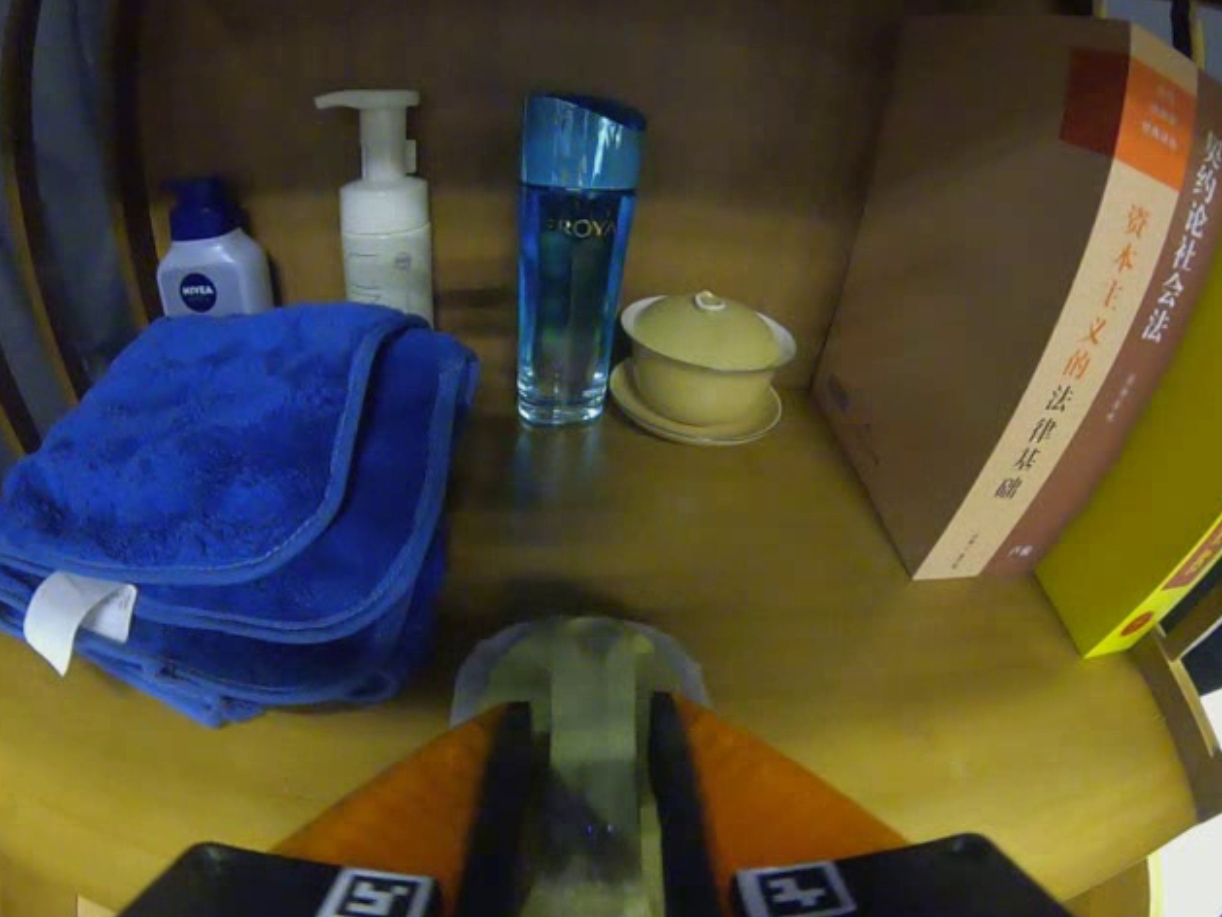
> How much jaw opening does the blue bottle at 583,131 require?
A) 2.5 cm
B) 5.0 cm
B
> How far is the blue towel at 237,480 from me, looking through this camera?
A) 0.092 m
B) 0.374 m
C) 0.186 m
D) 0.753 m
C
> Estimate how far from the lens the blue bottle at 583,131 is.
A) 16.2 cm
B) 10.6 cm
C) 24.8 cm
C
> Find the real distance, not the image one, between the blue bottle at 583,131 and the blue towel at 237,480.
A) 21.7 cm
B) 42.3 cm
A
